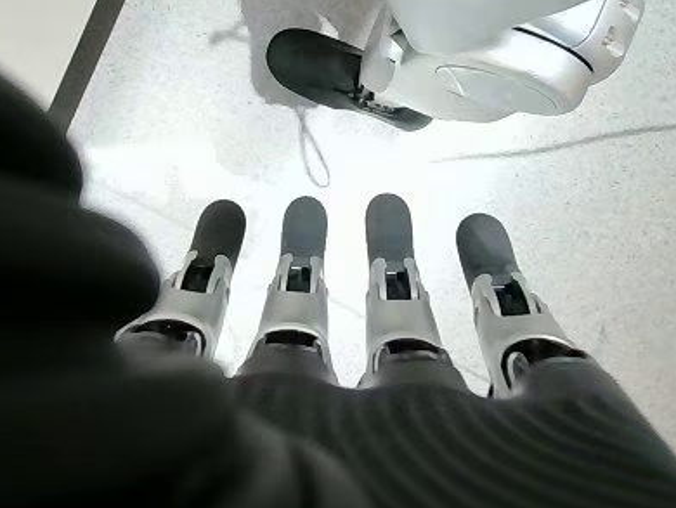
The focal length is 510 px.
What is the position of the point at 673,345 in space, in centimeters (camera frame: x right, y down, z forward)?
(33.2, 9.0, 54.4)

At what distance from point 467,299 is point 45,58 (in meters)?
0.436

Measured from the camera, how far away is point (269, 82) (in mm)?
488

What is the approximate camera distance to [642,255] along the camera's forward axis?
52.9 cm

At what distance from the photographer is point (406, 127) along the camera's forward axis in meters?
0.495

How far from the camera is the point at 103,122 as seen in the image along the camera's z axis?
1.575 ft

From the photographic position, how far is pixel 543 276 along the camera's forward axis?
1.740 feet

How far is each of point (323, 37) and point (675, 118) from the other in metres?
0.345

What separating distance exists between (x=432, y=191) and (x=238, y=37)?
242mm

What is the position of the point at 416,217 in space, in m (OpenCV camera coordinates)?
(0.077, -0.037, 0.517)

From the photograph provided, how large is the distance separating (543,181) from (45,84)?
45.8cm

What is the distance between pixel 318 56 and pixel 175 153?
0.167m

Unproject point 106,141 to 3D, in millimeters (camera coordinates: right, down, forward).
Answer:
(-227, -111, 483)

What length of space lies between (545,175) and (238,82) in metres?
0.313

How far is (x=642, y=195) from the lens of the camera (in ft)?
1.705

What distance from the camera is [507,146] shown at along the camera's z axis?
508 millimetres

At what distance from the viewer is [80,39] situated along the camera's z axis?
0.409 metres

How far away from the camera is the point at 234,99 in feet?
1.604
